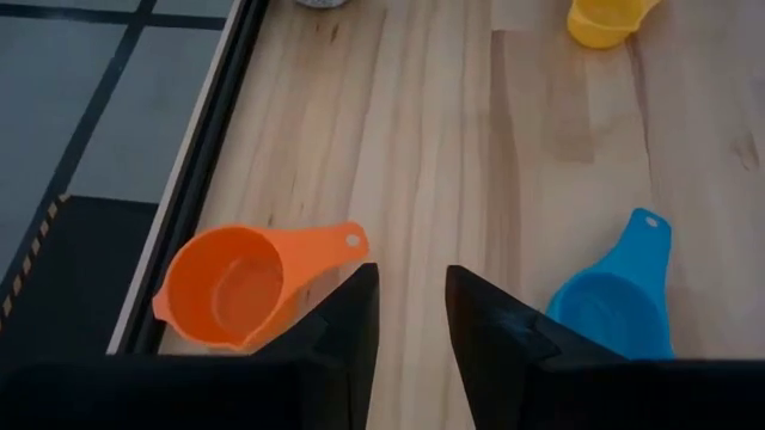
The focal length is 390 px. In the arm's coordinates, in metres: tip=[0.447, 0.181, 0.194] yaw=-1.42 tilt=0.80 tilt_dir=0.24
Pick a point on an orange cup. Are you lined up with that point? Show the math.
Orange cup: pixel (233, 287)
Spot straight below the gripper: (425, 359)
Offset right in the picture: about -0.150 m
Offset up in the picture: about 0.055 m
Picture right, in the arm's axes = (cos(yaw), sin(yaw)) = (cos(-1.42), sin(-1.42)) = (0.150, -0.989)
Picture up, in the arm's axes = (-sin(yaw), cos(yaw)) = (0.989, 0.150)
Move = offset right * picture right + offset up * picture up = -0.150 * (0.150, -0.989) + 0.055 * (0.989, 0.150) = (0.032, 0.157) m
Target = tip + move = (0.447, 0.181) + (0.032, 0.157) = (0.479, 0.338) m
Distance to move = sqrt(0.032^2 + 0.157^2) = 0.160 m
Lined up (within 0.02 m)? 0.160 >= 0.02, so no
